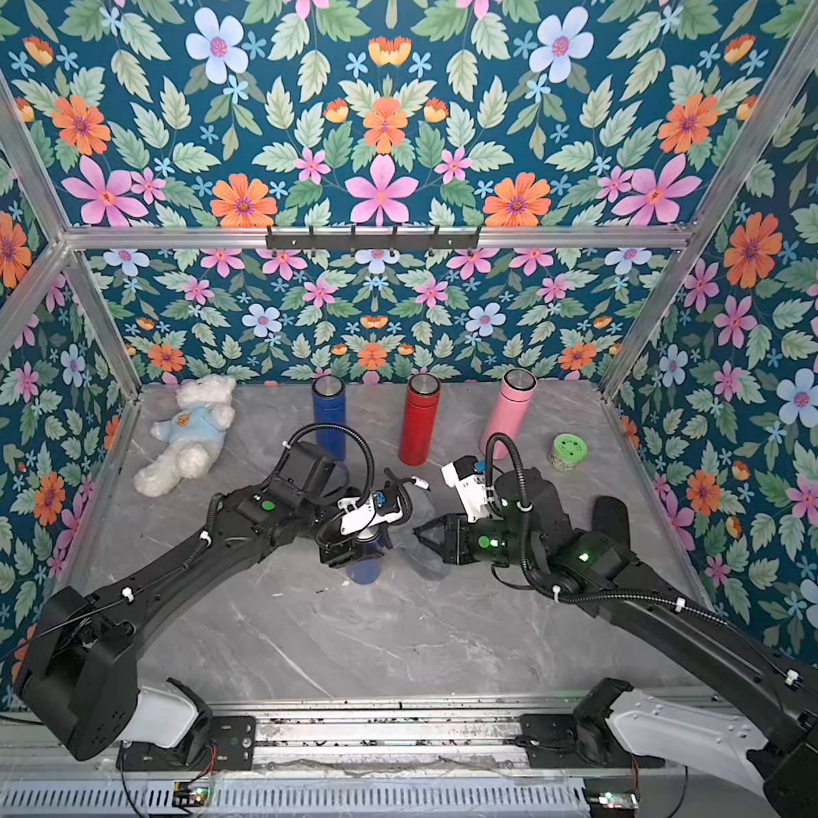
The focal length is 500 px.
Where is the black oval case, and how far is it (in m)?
(610, 516), 0.988 m
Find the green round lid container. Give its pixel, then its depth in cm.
(568, 450), 104.4 cm
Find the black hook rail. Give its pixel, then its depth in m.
(354, 242), 0.935 m
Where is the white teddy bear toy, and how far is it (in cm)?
(189, 438), 103.3 cm
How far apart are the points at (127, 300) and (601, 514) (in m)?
1.079
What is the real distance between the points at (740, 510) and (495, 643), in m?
0.492
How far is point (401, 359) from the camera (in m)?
1.205
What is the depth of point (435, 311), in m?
1.111
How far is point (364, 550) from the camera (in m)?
0.706
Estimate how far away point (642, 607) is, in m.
0.503
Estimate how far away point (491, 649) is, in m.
0.843
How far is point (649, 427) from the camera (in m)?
1.121
